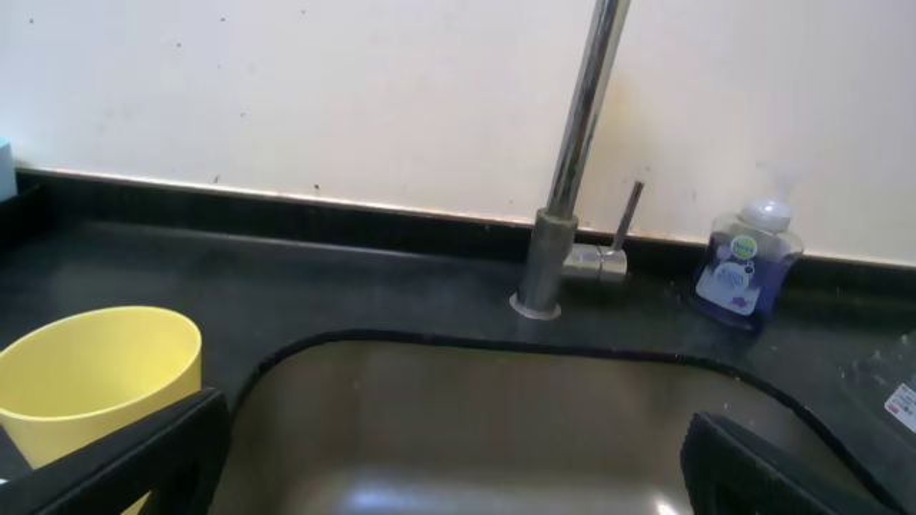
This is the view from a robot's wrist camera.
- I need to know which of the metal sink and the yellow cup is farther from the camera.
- the metal sink
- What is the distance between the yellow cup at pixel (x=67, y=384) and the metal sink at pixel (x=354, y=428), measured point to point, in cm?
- 21.2 centimeters
